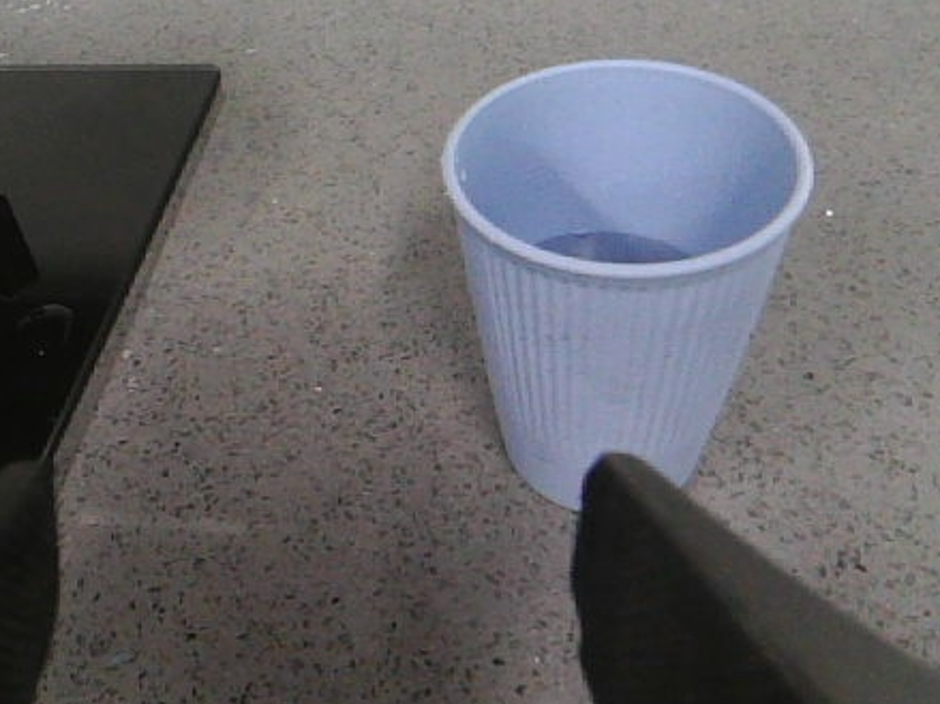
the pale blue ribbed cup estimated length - 4.4 inches.
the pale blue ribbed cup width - 2.8 inches.
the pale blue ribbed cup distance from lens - 11.4 inches.
